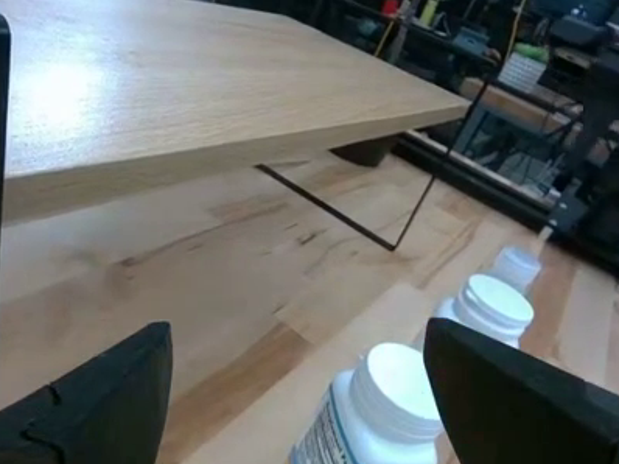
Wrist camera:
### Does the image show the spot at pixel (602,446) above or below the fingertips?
Below.

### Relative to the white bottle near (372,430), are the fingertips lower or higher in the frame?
Higher.

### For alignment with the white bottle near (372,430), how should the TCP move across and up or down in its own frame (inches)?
Right by 1.4 in, then down by 2.9 in.

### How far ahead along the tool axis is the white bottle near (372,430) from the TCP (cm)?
6.3 cm.

